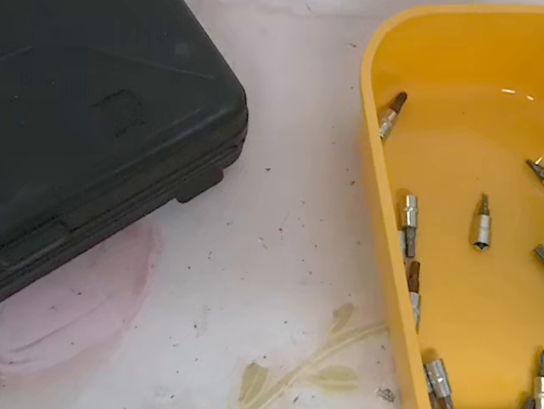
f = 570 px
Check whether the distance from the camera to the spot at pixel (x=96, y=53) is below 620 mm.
yes

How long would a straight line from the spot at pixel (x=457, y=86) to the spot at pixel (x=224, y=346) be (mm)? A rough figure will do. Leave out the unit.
208

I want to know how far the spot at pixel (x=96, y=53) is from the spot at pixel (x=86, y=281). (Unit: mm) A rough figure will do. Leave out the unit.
106

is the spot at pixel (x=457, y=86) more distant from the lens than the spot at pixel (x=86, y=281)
yes

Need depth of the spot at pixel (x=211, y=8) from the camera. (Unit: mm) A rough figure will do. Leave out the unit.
374

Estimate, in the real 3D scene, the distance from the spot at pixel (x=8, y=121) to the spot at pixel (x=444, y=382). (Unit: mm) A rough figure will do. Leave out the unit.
236

